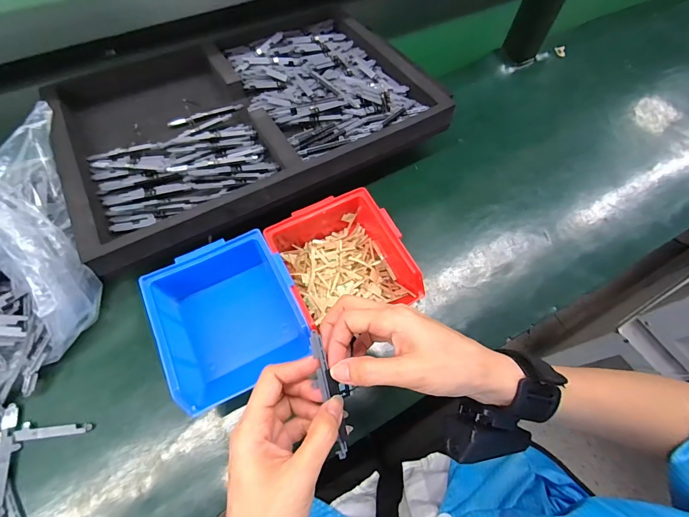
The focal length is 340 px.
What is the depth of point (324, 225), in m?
0.332
